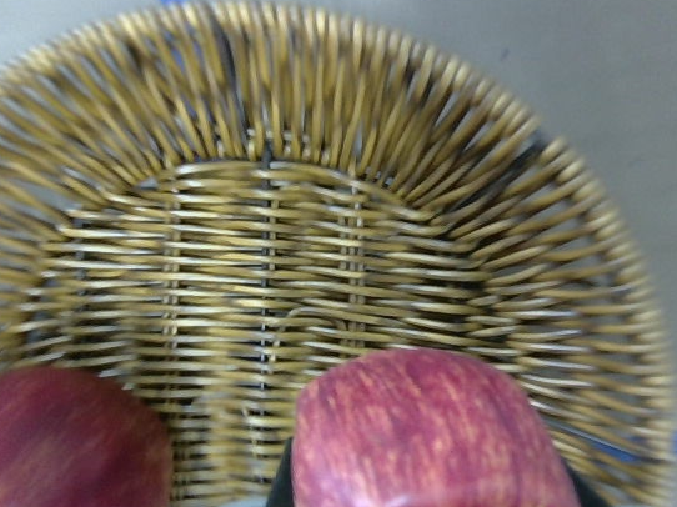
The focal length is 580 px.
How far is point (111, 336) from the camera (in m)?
0.214
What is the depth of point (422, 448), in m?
0.108
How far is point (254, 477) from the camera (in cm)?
22.3
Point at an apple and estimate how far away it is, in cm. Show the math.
Pixel: (429, 473)
Edges: (291, 464), (562, 464)
Size in the image = 562 - 291 = 271 px
Real size ≈ 5.4 cm
Distance from the camera = focal length * real size / size in the image = 580 * 5.4 / 271 = 11.6 cm
